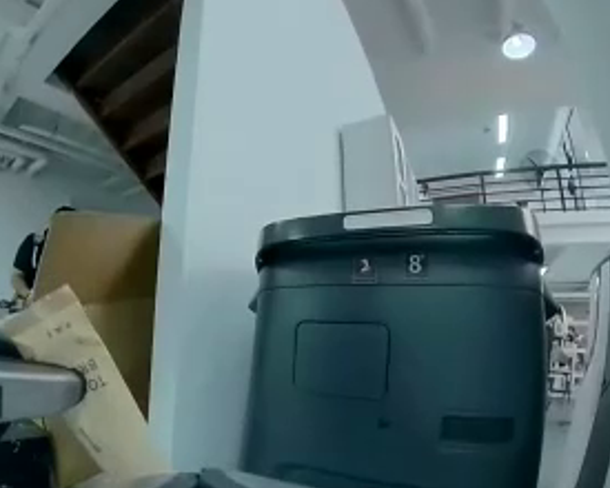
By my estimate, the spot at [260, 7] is 124 cm from the camera.
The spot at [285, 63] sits 134 cm from the camera.
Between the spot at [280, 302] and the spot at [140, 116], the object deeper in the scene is the spot at [140, 116].
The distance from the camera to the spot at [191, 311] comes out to 73 cm.
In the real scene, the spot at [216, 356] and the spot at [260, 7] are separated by 132 cm, point to point.
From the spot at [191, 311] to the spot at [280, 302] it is 24 cm.
